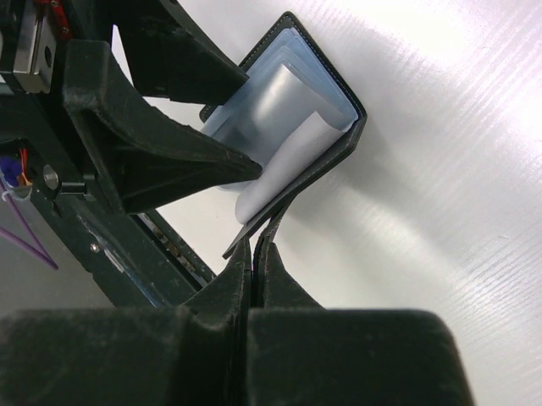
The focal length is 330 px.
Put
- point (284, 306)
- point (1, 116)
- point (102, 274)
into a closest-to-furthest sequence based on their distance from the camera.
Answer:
1. point (284, 306)
2. point (1, 116)
3. point (102, 274)

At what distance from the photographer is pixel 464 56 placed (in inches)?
6.93

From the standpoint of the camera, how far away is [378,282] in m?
0.229

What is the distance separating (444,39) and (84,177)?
0.196m

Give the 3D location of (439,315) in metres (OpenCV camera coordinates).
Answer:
(0.108, 0.072, 0.214)

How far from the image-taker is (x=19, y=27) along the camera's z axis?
0.094m

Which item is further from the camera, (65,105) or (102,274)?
(102,274)

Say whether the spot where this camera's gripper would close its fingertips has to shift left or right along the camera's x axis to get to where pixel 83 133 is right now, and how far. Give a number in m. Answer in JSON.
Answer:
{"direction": "left", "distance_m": 0.053}

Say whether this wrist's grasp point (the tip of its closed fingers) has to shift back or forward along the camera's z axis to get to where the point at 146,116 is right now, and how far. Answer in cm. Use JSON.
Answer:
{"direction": "back", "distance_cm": 3.0}

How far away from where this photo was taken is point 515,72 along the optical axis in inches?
6.59

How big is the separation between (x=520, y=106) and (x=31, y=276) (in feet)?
2.010

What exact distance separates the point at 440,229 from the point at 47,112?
0.206 m

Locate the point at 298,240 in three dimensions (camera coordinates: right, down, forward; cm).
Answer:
(1.9, 2.7, 25.3)

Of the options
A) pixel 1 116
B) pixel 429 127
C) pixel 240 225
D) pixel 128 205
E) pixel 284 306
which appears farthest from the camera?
pixel 240 225

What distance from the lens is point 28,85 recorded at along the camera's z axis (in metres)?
0.096

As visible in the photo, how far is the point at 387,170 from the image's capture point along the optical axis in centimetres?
20.9

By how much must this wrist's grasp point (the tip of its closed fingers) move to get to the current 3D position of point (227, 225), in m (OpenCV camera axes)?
(-0.033, -0.002, 0.135)

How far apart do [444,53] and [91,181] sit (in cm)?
19.2

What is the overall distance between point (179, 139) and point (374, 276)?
6.40 inches

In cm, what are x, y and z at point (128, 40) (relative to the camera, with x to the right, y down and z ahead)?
(-7.1, -8.0, 16.0)

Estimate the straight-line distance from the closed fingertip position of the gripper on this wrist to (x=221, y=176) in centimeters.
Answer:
5.4

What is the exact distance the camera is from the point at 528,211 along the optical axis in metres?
0.178

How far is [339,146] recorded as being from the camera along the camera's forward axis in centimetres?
16.5

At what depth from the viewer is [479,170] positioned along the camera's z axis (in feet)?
0.606

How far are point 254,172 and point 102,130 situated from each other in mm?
88

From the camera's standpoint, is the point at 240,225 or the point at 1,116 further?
the point at 240,225

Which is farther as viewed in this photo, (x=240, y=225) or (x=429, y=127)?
(x=240, y=225)
